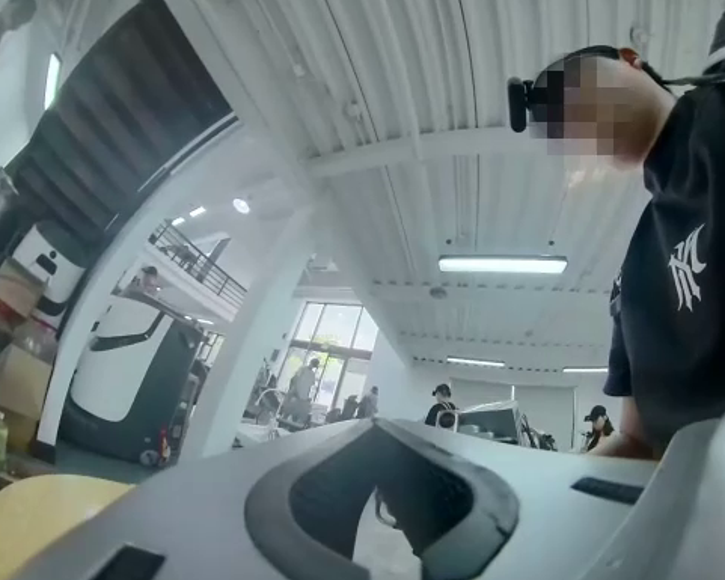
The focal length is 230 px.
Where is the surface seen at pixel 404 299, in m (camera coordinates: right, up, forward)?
(0.590, -0.125, 3.157)

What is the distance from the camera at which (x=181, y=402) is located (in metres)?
1.443

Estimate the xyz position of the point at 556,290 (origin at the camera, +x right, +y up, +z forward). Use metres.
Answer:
(2.446, 0.030, 2.337)

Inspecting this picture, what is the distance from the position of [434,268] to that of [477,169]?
4.380 ft

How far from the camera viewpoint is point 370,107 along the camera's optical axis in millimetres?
1405

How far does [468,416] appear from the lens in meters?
0.200

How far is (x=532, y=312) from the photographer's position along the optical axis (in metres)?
2.855

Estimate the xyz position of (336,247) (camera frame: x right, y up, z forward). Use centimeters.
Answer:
(-26.2, 43.2, 231.9)

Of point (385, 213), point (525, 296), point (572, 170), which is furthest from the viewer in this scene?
point (525, 296)

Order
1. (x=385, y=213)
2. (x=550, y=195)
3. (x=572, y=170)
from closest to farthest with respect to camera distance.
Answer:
(x=572, y=170) < (x=550, y=195) < (x=385, y=213)

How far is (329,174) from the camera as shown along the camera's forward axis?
1743mm

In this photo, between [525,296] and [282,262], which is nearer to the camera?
[282,262]

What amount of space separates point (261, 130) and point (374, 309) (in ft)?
8.969

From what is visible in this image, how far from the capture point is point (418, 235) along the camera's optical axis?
7.695 ft

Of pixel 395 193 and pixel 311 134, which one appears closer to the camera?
pixel 311 134

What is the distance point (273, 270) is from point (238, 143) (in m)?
0.976

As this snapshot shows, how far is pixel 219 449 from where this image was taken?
1084 millimetres

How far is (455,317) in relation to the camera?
3.559 meters

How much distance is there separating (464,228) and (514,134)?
100.8cm

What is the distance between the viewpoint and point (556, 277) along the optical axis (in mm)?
2193

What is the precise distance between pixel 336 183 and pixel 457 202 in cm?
111.8

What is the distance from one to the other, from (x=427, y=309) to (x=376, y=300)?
2.828ft

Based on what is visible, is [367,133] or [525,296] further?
[525,296]
